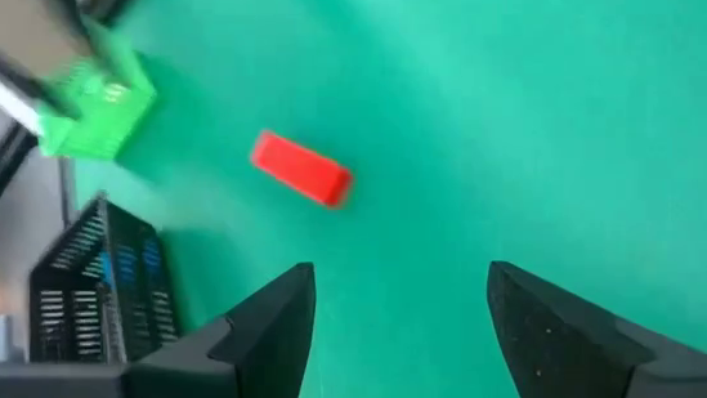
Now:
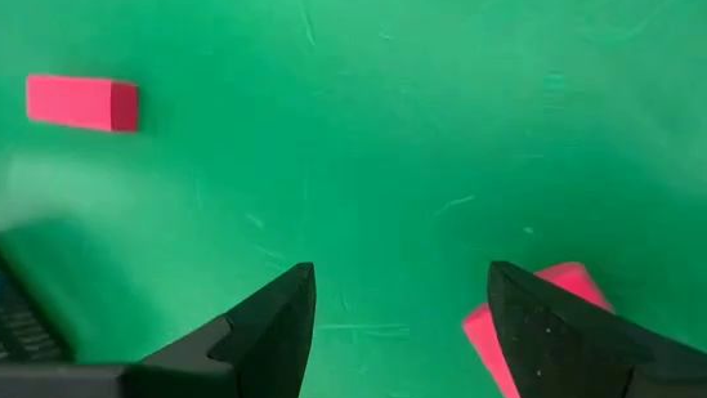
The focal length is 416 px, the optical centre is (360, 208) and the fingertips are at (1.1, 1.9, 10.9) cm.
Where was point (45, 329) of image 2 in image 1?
[172, 312]
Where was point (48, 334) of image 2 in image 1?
[172, 317]
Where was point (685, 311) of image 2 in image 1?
out of view
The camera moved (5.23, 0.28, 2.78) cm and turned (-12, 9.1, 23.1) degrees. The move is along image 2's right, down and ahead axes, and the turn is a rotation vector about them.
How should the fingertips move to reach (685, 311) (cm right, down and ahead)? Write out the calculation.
Same point in image 1: out of view, so can't triangulate
Estimated depth: about 11.7 cm
Right of the camera: about 9.3 cm
Down from the camera: about 2.9 cm
From the fingertips = (right, down, depth) - fingertips = (9.3, 2.9, 11.7) - (1.1, 1.9, 10.9) = (8.2, 1.0, 0.8) cm
If I closed now, would that point be between the fingertips? no
